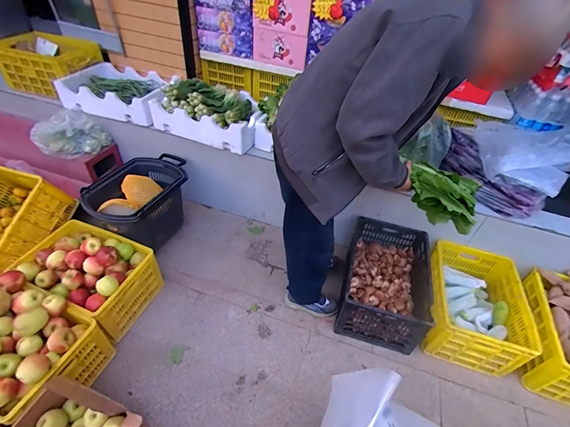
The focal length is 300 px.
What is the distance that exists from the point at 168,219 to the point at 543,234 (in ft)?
6.245

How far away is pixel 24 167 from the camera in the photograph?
1936 mm

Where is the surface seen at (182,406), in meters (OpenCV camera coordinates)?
(-0.412, 0.779, 1.219)

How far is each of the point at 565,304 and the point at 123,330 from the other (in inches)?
79.70

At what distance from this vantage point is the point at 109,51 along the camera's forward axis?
198.2 cm

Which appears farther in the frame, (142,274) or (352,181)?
(142,274)

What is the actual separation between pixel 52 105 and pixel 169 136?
29.63 inches

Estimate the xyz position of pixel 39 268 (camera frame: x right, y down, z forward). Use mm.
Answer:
(-1105, 248, 1359)

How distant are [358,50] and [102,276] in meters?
1.355

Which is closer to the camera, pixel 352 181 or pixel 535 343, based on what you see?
pixel 352 181

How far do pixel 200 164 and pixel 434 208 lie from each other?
140.9cm

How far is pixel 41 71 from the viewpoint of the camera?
1.802m

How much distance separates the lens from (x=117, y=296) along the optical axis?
1299mm

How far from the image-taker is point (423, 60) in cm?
65.1

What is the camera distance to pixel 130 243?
4.757 ft

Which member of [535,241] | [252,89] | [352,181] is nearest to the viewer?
[352,181]

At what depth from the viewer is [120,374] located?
1.292 metres

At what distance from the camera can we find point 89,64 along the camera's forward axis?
1938 mm

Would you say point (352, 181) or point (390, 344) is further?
point (390, 344)

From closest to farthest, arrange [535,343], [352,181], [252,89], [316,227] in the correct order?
[352,181]
[316,227]
[535,343]
[252,89]

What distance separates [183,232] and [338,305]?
41.64 inches

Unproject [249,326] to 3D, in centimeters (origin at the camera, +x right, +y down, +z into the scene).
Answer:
(-17.0, 54.7, 146.3)

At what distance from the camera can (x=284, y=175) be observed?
3.389 ft
